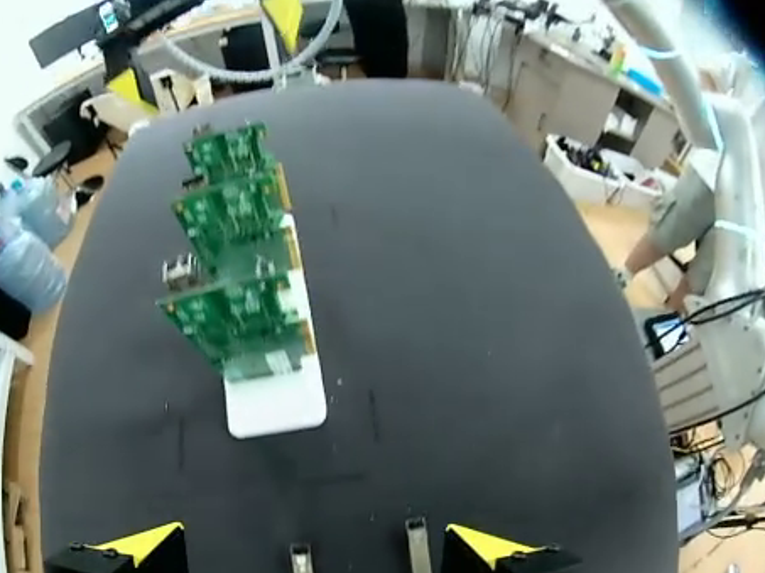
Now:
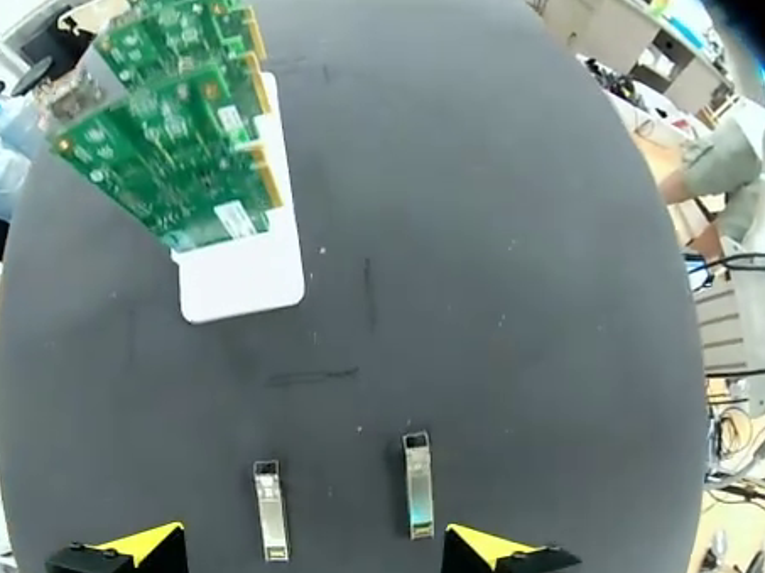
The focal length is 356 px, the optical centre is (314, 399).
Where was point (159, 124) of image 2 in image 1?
[241, 303]
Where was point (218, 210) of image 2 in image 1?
[268, 356]
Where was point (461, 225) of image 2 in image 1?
[446, 353]
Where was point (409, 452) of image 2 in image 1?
[410, 533]
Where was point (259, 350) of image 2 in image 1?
[292, 461]
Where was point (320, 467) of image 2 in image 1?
[342, 549]
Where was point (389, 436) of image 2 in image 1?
[395, 524]
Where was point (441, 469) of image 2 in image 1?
[437, 545]
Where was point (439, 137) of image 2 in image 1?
[429, 274]
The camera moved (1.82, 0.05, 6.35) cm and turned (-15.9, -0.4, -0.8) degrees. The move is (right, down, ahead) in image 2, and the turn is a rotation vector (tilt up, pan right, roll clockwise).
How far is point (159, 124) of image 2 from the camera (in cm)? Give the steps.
Match in image 1: (241, 303)
Lens distortion: too large to triangulate
Depth ≈ 8.3 cm
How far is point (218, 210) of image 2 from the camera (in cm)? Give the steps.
Match in image 1: (268, 356)
Lens distortion: too large to triangulate
Depth ≈ 14.7 cm
